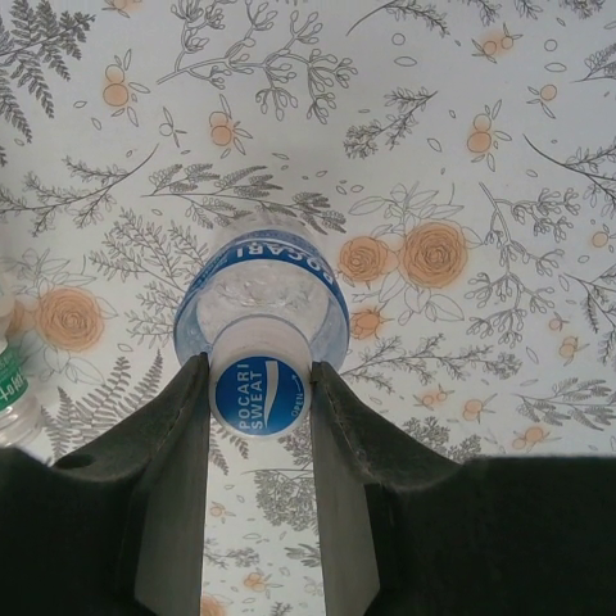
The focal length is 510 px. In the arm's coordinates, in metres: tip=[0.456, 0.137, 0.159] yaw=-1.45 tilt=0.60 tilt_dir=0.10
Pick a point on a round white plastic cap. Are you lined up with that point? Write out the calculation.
Round white plastic cap: pixel (259, 358)
Spot straight below the gripper: (263, 370)
Gap right in the image ≈ -0.001 m
Gap up in the image ≈ 0.009 m
Image right, in the arm's axes = (cos(yaw), sin(yaw)) = (cos(-1.45), sin(-1.45)) = (0.121, -0.993)
Image up, in the arm's axes = (-sin(yaw), cos(yaw)) = (0.993, 0.121)
Move = gap right × image right + gap up × image up = -0.001 × (0.121, -0.993) + 0.009 × (0.993, 0.121) = (0.009, 0.002) m
Goal = tip + move = (0.456, 0.137) + (0.009, 0.002) = (0.465, 0.139) m
Distance to move = √(0.009² + 0.002²) = 0.009 m
Lined up (within 0.02 m)? 0.009 < 0.02, so yes
